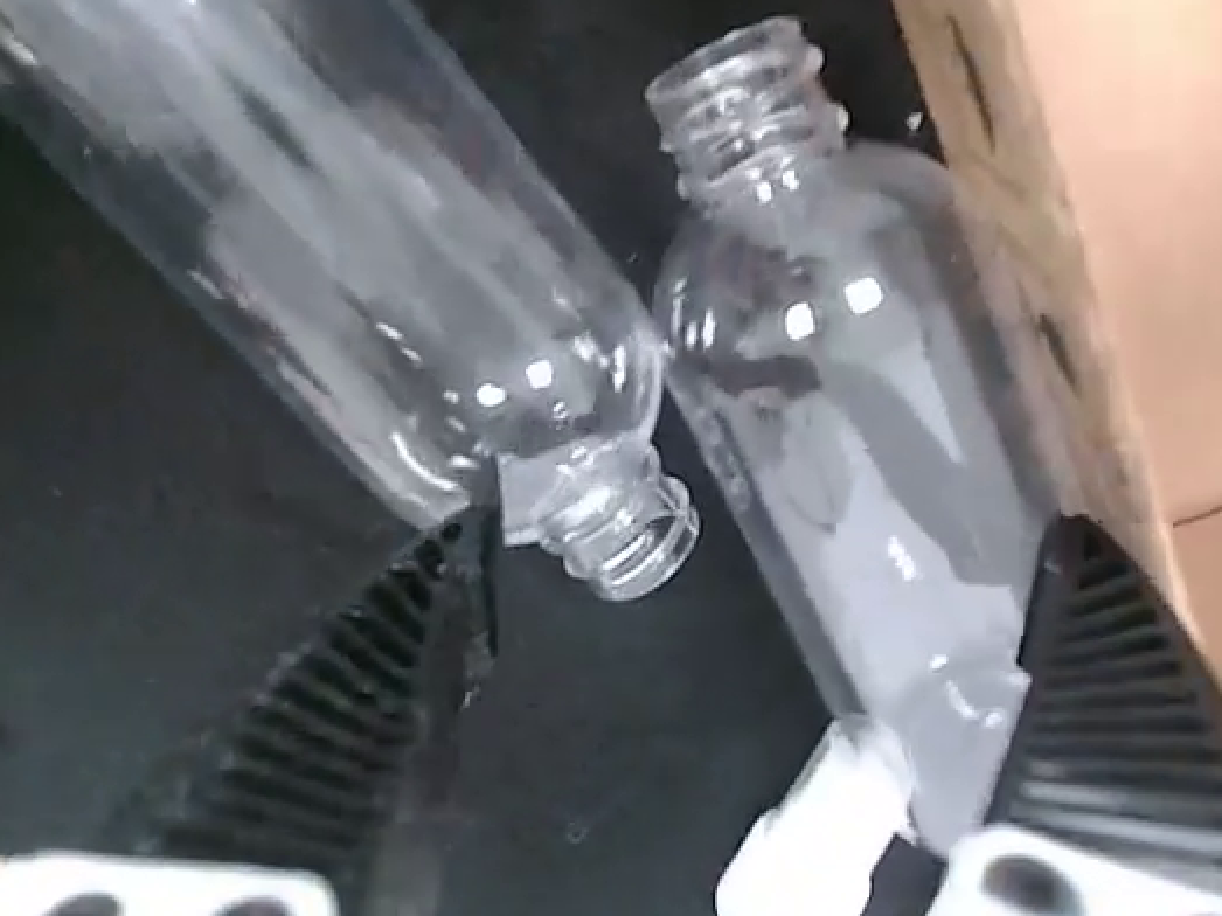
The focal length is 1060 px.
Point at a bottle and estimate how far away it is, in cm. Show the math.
Location: (828, 382)
Edges: (715, 475), (998, 394)
Size in pixels = √((998 − 715)² + (475 − 394)²) = 294 px
Real size ≈ 3.5 cm
Distance = focal length × real size / size in pixels = 1060 × 3.5 / 294 = 12.6 cm
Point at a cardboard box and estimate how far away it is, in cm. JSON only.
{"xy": [1129, 19], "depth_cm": 13.2}
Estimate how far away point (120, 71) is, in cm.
11.0
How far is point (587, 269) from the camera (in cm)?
12.9
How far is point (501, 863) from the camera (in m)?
0.197
